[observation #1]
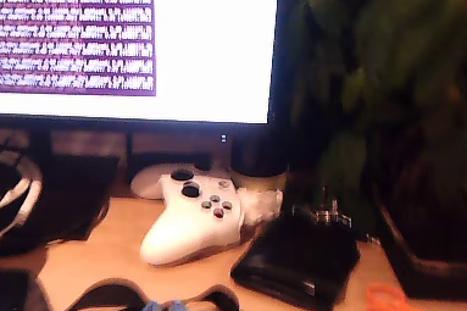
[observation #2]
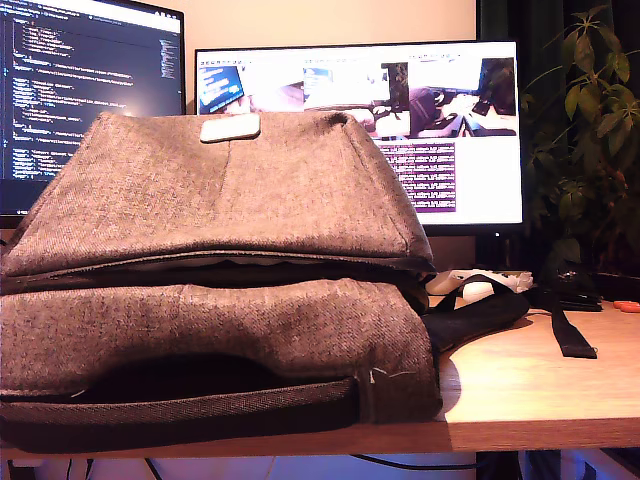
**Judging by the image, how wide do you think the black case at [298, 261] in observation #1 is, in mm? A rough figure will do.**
95 millimeters

